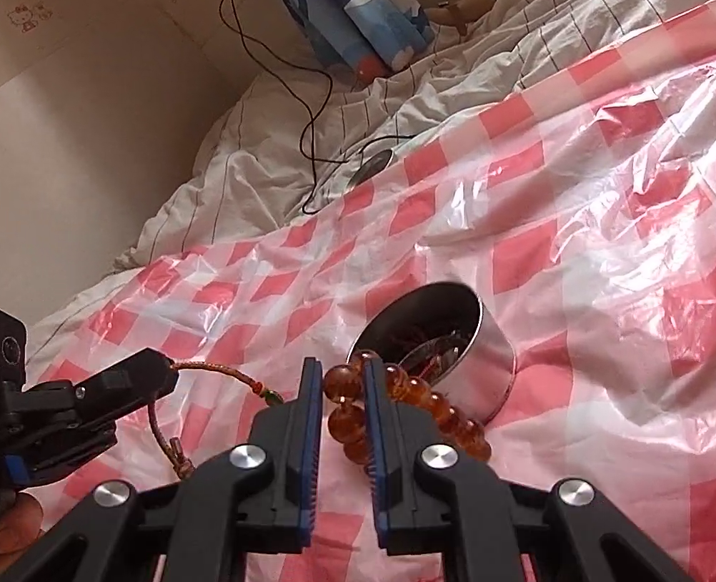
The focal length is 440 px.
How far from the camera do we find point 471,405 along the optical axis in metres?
0.231

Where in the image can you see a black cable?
(313, 109)

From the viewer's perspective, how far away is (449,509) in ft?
0.237

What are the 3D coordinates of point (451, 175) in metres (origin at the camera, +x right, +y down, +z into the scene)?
(0.095, -0.116, 0.428)

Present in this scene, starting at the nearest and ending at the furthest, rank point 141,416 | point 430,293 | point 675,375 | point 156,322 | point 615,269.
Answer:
point 675,375, point 615,269, point 430,293, point 141,416, point 156,322

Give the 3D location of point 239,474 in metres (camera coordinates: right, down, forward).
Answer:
(-0.021, 0.034, 0.074)

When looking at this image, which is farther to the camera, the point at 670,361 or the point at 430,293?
the point at 430,293

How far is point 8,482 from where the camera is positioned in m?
0.160

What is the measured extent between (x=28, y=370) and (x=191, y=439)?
11.74 inches

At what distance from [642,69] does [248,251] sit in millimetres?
589

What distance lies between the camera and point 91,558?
0.051 meters

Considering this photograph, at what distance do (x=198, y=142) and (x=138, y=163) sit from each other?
0.188 m

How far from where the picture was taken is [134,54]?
3.100 feet

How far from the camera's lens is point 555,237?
28.7 cm

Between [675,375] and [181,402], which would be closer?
[675,375]

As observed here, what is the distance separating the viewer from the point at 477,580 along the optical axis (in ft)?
0.172

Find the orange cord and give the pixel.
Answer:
[227,377]

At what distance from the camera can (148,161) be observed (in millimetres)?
933
